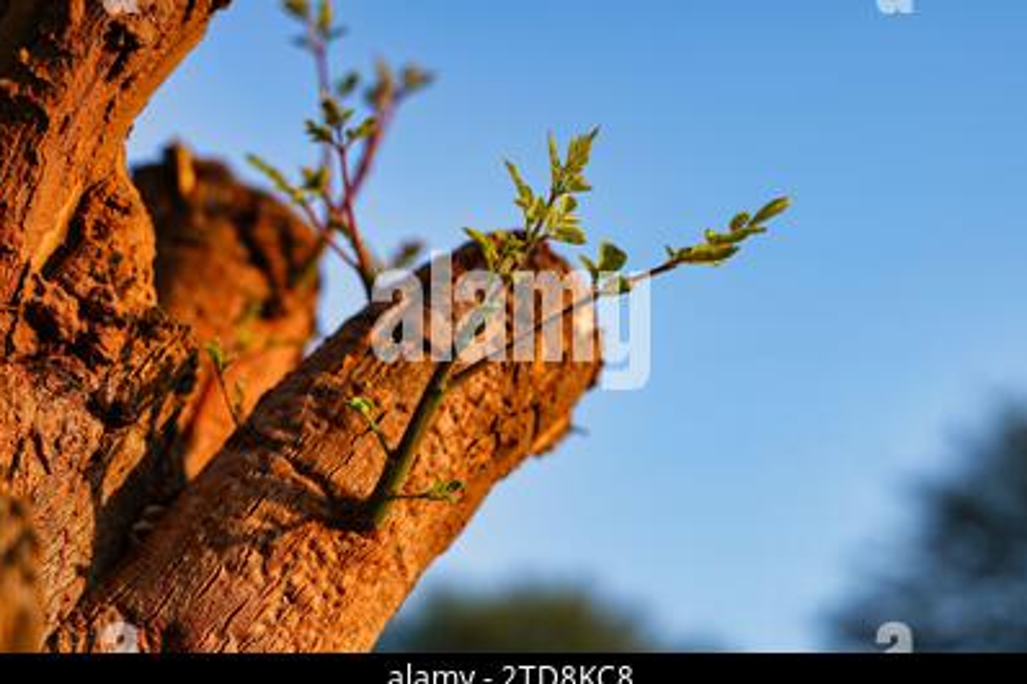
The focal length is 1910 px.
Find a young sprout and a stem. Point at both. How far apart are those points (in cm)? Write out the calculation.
Young sprout: at (223, 383), depth ~ 65.8 cm
Stem: at (561, 316), depth ~ 63.7 cm
Offset across the image ~ 11.8 cm
Depth offset = 65.8 - 63.7 = 2.1 cm
Total distance = sqrt(offset across the image**2 + depth offset**2) = sqrt(11.8**2 + 2.1**2) = 12.0 cm
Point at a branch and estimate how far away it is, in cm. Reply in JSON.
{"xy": [305, 496], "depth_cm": 62.4}
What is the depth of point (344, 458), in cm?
63.4
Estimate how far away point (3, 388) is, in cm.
59.4
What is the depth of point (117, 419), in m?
0.622
